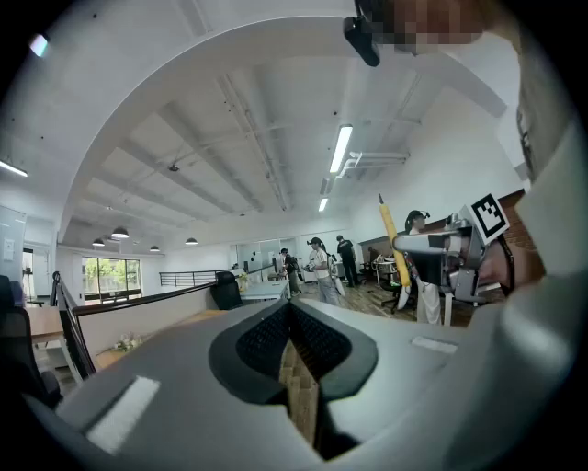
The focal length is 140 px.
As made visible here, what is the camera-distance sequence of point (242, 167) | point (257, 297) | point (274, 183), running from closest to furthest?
point (257, 297), point (242, 167), point (274, 183)

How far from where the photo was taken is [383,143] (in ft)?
7.743

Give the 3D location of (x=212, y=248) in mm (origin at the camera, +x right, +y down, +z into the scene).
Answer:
(-3793, 708, 6164)

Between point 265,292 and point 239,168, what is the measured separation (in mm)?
3205

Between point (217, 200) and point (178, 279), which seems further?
point (178, 279)

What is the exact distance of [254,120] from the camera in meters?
1.849

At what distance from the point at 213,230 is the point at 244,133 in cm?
545.1

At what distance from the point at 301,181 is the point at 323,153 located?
1414 millimetres

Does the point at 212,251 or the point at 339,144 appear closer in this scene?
the point at 339,144

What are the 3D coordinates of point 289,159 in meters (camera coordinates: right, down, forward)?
(-0.033, -1.842, 3.175)

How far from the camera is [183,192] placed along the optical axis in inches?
156.75

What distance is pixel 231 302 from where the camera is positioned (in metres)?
1.680

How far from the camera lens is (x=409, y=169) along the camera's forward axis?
2.256 metres

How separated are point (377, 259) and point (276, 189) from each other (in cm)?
370.1

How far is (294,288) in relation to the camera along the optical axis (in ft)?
13.841

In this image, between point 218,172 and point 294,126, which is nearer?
point 294,126

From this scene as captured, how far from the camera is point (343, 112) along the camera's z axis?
184.6 cm

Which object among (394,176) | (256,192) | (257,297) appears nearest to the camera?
(257,297)

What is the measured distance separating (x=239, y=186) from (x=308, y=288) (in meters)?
4.328

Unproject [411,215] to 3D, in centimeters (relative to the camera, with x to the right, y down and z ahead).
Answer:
(162.0, -25.0, 152.3)

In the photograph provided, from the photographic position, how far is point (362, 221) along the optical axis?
514.4cm

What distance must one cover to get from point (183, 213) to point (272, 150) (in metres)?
5.111

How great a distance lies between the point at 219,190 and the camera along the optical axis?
452.3cm
